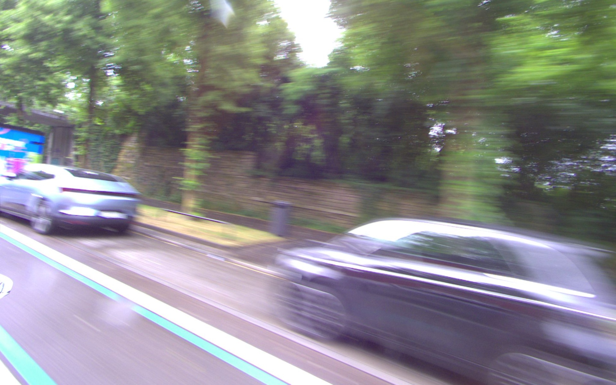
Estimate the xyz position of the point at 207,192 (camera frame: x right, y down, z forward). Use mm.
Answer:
(-5602, -468, 17411)

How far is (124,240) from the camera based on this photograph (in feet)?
25.4

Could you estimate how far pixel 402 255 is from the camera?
3575 millimetres

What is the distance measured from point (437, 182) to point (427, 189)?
2.75 ft

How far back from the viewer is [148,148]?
2116cm

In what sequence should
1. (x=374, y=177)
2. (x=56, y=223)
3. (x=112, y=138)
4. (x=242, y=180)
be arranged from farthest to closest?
(x=112, y=138), (x=242, y=180), (x=374, y=177), (x=56, y=223)

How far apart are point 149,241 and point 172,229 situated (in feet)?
3.33

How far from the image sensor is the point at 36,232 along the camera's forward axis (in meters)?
7.08

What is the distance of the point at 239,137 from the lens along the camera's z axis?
18.6 metres

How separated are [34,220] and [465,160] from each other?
9.17 m

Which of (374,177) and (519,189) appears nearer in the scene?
(519,189)

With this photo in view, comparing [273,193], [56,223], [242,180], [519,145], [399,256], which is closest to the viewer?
[399,256]

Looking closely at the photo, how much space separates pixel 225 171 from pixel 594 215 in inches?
610

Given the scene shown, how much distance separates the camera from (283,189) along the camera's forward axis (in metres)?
14.7

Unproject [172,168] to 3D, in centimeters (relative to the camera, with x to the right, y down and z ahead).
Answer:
(-839, -194, 1938)

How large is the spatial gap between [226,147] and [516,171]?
1379cm

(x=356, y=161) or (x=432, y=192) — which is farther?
(x=356, y=161)

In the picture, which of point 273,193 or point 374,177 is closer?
point 374,177

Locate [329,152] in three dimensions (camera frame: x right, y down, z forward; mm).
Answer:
(1060, -2418, 16490)

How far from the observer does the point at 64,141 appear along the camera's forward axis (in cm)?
2617

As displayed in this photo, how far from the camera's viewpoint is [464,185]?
19.2 feet

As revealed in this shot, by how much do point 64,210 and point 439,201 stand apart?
35.2 ft

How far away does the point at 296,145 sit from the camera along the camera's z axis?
15.2 meters
